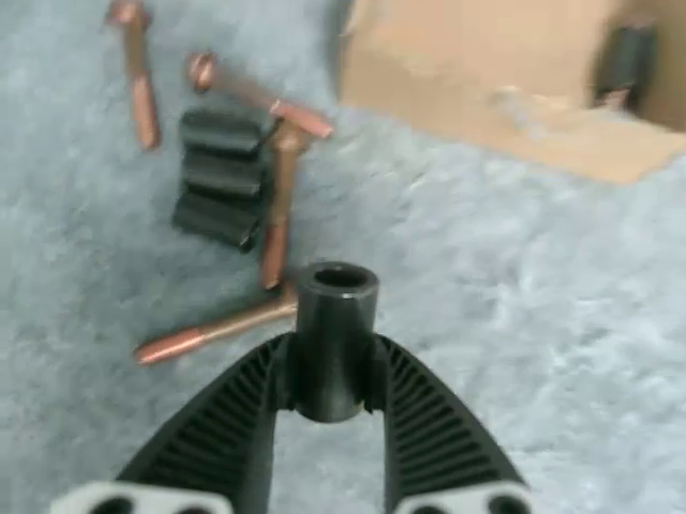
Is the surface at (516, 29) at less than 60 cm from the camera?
yes

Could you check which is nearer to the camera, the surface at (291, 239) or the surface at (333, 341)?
the surface at (333, 341)

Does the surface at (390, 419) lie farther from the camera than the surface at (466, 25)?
no

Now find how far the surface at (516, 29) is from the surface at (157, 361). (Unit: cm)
24.4 cm

